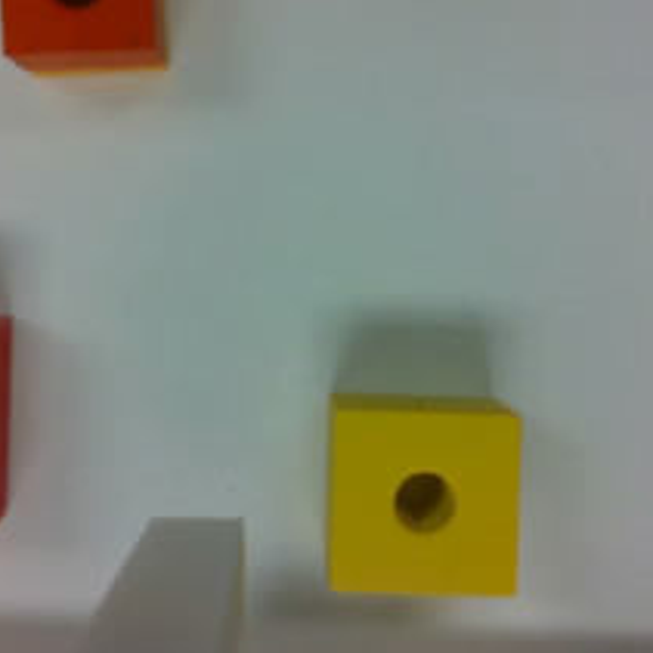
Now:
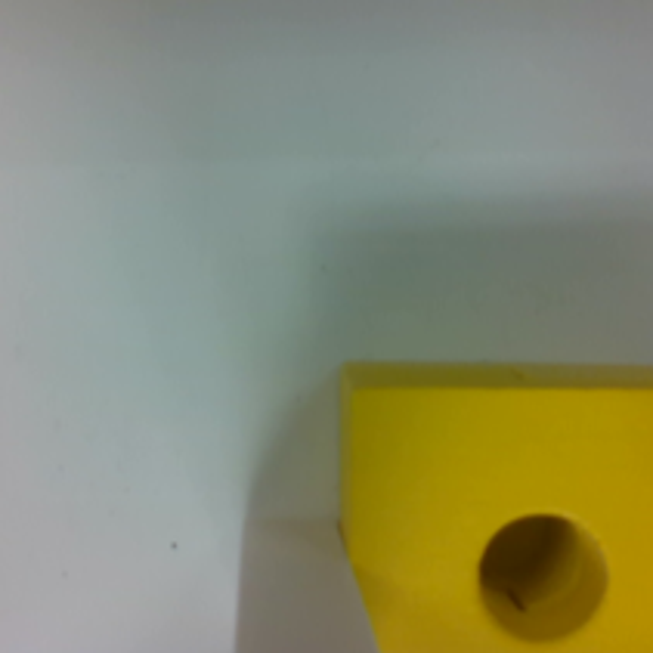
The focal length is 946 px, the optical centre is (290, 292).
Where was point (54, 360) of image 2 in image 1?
[183, 390]
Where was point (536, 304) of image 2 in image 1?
[439, 365]
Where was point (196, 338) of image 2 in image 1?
[257, 380]
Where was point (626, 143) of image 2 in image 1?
[488, 280]
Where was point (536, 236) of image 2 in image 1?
[439, 328]
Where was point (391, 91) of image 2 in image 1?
[362, 250]
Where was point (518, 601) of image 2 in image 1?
[416, 517]
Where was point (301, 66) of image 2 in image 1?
[315, 236]
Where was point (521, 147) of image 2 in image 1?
[432, 280]
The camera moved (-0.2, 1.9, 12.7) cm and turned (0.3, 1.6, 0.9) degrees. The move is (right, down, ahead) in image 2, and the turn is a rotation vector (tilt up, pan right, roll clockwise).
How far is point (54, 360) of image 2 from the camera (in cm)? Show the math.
Match in image 1: (183, 390)
Lens distortion: small
Without the rotation = (183, 390) rotated by (-0.3, -1.6, -0.9) degrees = (158, 397)
Shift in x = 158 − 54 = 104 px
Pixels from centre = 158 − 290 = -132 px
Depth = (focal length × move right − pixels from centre × move ahead) ÷ shift = (946 × (-0.2) − (-132) × 12.7) ÷ 104 = (-189.2 − (-1676.4)) ÷ 104 = 1487.2 ÷ 104 = 14.3 cm
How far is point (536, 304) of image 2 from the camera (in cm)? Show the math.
Match in image 1: (439, 365)
Lens distortion: small
Without the rotation = (439, 365) rotated by (-0.3, -1.6, -0.9) degrees = (413, 368)
Shift in x = 413 − 536 = -123 px
Pixels from centre = 413 − 290 = 123 px
Depth = (focal length × move right − pixels from centre × move ahead) ÷ shift = (946 × (-0.2) − 123 × 12.7) ÷ (-123) = (-189.2 − 1562.1) ÷ (-123) = -1751.3 ÷ (-123) = 14.2 cm
